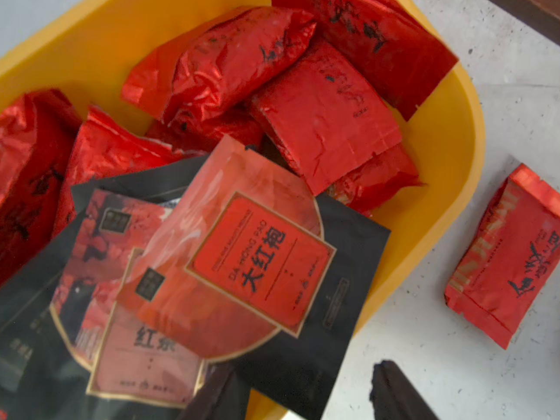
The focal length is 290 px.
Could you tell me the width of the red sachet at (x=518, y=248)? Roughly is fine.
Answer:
5 centimetres
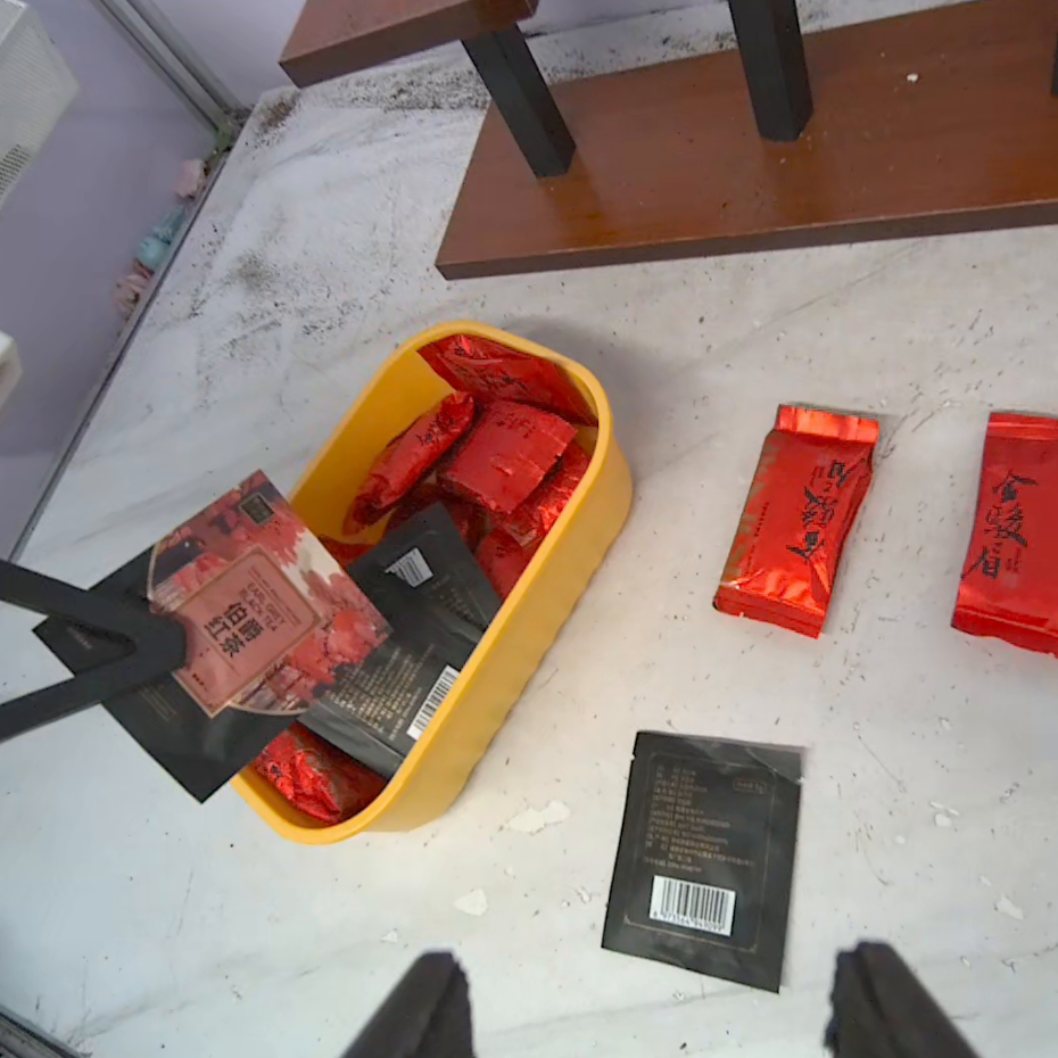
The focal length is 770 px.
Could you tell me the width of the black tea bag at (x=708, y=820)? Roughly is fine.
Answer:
8 centimetres
